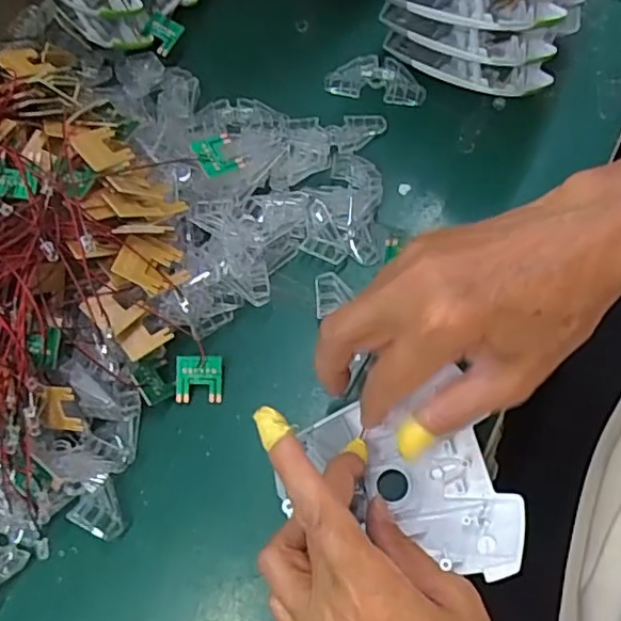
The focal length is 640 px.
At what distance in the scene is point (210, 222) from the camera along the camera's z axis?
36.8cm

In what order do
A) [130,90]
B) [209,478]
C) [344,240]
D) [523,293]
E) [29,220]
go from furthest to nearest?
[130,90]
[344,240]
[209,478]
[29,220]
[523,293]

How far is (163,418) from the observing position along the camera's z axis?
0.35 metres

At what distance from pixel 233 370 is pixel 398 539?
128 mm

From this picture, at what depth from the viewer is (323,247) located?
375 millimetres

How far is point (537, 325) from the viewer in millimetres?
251

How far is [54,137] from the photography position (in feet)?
1.10

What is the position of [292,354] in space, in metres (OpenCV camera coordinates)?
(-0.010, 0.025, 0.360)

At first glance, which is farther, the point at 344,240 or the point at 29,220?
the point at 344,240

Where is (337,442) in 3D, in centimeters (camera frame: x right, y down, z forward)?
(1.4, 6.8, 33.0)

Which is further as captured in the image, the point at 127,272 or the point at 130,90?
the point at 130,90

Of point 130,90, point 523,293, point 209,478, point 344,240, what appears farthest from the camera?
point 130,90

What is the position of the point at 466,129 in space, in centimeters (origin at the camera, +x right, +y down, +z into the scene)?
(10.0, -11.5, 40.6)

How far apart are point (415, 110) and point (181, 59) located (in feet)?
0.54

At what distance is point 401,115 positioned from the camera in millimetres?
417

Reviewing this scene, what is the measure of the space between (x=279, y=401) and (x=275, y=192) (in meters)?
0.13

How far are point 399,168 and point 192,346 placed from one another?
0.17 m

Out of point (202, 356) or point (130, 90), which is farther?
point (130, 90)

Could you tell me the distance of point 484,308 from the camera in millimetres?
244

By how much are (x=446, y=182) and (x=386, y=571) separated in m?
0.24

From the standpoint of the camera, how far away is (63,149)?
0.33 meters

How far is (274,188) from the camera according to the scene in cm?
39.2

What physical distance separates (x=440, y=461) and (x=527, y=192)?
17.7cm
